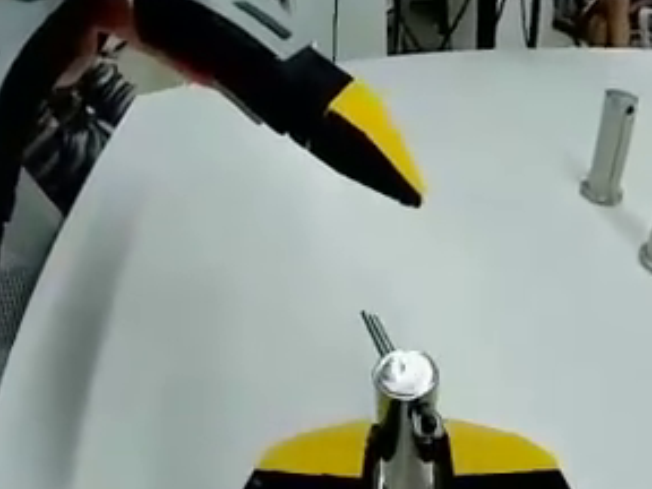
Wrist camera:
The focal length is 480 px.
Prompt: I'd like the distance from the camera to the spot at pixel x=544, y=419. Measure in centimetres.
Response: 14.6 cm

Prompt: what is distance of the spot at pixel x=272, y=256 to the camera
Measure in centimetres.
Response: 23.6 cm

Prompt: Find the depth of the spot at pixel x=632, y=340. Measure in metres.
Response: 0.165 m

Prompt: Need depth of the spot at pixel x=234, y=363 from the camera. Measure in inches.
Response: 7.3 in

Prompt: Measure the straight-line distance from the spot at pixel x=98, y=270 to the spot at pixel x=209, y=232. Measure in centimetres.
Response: 6.6 cm

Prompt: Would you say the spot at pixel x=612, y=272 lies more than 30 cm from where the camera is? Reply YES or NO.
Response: NO

